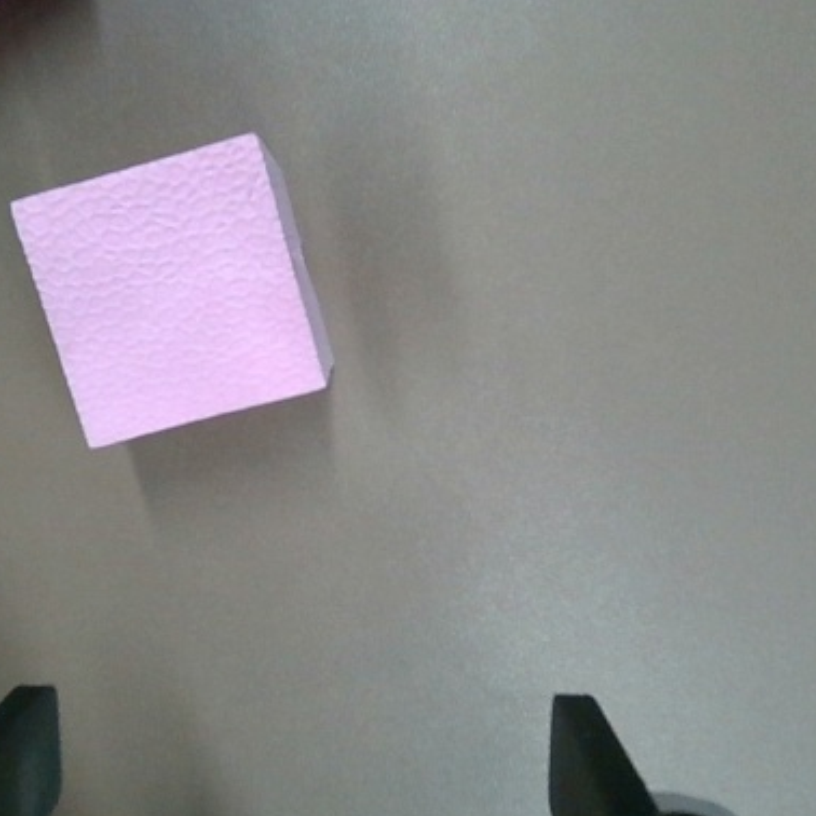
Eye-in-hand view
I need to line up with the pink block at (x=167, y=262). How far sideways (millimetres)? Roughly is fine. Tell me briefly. 33 millimetres left to line up with the pink block at (x=167, y=262).
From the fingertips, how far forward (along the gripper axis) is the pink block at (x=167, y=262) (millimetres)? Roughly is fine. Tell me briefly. About 35 millimetres along the axis.
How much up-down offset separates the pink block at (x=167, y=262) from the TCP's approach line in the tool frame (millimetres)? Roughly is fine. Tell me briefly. Nudge it 96 millimetres up.
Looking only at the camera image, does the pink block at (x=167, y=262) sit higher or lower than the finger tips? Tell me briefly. The pink block at (x=167, y=262) is higher in the camera image.
